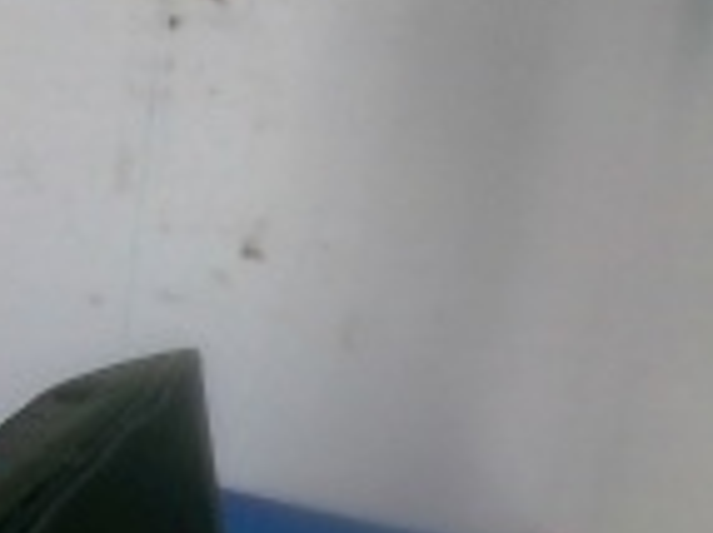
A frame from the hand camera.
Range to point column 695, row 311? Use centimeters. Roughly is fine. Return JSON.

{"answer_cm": 32}

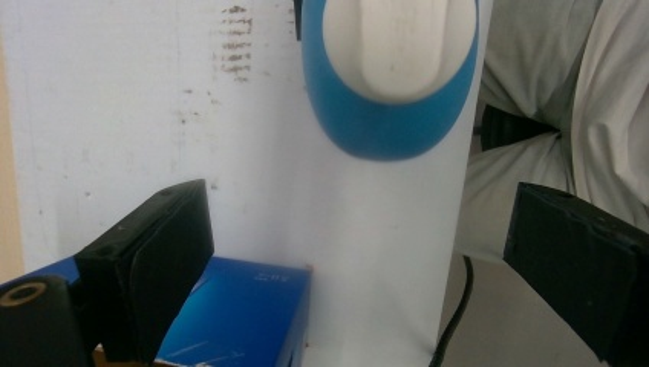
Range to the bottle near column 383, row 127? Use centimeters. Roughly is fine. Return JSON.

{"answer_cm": 9}

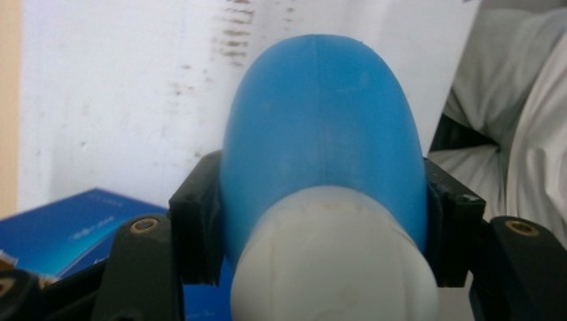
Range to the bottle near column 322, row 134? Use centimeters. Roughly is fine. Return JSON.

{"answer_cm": 8}

